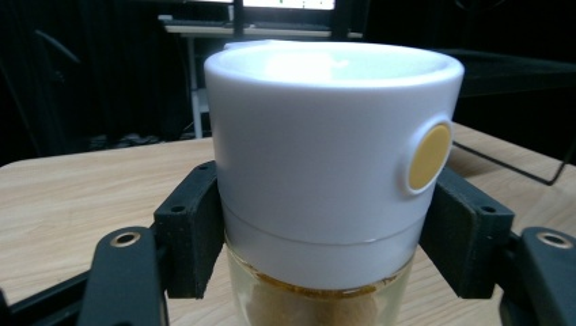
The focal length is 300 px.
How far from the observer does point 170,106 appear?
1589 millimetres

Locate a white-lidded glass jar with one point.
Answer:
(325, 169)

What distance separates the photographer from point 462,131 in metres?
0.485

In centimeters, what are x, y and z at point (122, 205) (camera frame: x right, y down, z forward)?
(-15.0, 3.9, 26.6)

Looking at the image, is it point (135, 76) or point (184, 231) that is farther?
point (135, 76)

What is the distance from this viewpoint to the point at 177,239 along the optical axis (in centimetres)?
6.7

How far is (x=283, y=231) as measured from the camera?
57 mm

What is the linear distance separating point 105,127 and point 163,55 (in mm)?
484

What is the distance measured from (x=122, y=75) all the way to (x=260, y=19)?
746mm

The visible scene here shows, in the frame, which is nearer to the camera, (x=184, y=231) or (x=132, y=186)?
(x=184, y=231)

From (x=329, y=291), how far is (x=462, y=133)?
49.7 cm

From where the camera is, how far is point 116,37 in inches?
54.95

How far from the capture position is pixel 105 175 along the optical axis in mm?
313

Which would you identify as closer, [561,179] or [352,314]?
[352,314]

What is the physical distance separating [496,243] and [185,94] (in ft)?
5.502

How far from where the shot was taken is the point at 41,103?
2.992 ft

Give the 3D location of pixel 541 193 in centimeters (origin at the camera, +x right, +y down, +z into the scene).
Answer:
(27.3, 3.3, 31.5)

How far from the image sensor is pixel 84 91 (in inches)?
56.29
